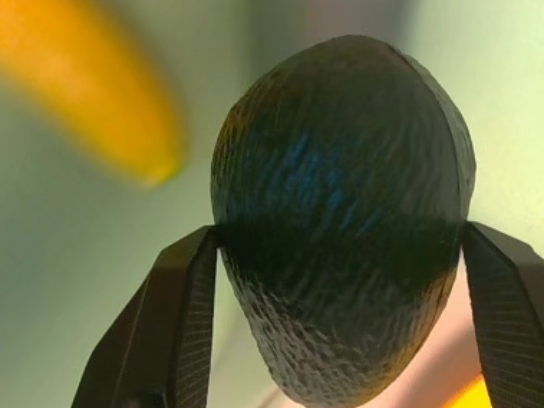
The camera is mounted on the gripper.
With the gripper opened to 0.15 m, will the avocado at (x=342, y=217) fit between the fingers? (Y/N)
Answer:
Y
